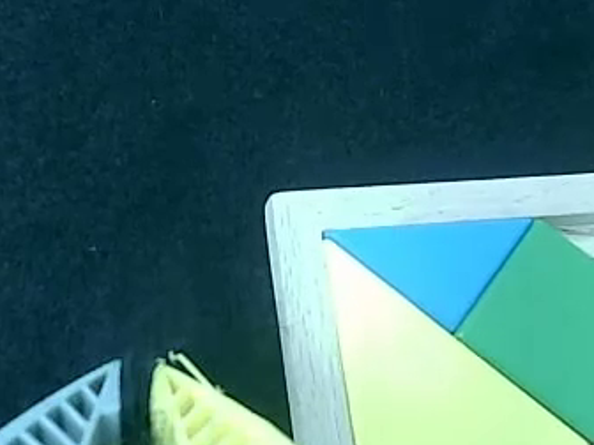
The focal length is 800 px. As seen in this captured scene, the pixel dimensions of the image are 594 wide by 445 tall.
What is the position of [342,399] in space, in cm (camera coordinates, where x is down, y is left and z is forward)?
(3.8, -1.0, 17.6)

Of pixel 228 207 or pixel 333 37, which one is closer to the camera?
pixel 228 207

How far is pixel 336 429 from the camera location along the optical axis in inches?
6.82

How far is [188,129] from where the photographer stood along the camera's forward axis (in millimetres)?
192

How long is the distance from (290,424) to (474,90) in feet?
0.321

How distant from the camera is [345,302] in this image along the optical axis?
0.184 m

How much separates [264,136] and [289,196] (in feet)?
0.056

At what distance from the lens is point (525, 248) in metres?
0.198

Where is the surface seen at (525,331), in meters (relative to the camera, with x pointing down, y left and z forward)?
(0.025, -0.051, 0.191)

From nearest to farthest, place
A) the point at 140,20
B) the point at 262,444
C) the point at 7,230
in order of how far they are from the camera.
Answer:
the point at 262,444 < the point at 7,230 < the point at 140,20

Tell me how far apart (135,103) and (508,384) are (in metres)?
0.107

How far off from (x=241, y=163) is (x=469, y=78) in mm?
64

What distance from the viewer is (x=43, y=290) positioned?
0.170 metres

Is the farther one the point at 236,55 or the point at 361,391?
the point at 236,55

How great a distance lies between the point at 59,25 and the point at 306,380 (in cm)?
10.4

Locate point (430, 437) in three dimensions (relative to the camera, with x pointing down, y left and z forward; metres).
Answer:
(0.046, -0.028, 0.177)

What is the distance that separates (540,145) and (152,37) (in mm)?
100

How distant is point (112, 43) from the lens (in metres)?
0.196

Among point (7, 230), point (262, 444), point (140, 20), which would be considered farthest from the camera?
point (140, 20)

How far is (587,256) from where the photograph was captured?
20.1cm

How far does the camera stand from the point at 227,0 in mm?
208

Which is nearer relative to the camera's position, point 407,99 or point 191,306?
point 191,306

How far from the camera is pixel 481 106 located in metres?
0.213
